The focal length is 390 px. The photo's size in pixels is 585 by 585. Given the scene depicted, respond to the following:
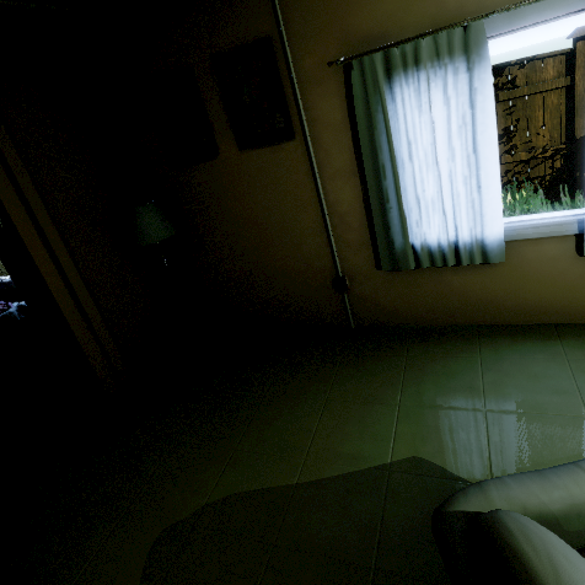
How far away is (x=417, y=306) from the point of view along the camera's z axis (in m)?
3.27

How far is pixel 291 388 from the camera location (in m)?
3.06

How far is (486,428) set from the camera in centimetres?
235

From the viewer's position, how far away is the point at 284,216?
3.25m

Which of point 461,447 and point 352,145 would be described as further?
point 352,145

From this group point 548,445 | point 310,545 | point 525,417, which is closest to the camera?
point 310,545

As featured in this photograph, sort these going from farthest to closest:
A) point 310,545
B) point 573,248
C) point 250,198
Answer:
point 250,198, point 573,248, point 310,545

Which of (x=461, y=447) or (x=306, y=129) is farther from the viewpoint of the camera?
(x=306, y=129)

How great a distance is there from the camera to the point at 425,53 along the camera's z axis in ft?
7.53

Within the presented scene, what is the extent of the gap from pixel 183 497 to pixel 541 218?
2.90 metres

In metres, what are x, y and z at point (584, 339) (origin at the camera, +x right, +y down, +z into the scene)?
(1.97, 0.31, 2.75)

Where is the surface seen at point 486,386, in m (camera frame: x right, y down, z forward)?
(1.24, 0.59, 2.61)

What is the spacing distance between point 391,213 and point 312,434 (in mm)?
1627

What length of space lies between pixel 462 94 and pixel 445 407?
1.94 m

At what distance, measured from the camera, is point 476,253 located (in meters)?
2.82

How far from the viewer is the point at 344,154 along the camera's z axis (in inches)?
111

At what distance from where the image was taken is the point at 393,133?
102 inches

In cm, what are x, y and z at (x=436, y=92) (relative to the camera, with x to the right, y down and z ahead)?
(90, -125, 239)

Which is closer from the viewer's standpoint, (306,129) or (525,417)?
(525,417)

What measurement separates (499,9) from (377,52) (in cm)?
67

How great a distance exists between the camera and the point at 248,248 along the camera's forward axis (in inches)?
139

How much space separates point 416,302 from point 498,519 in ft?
7.45

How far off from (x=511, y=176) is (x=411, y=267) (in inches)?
201
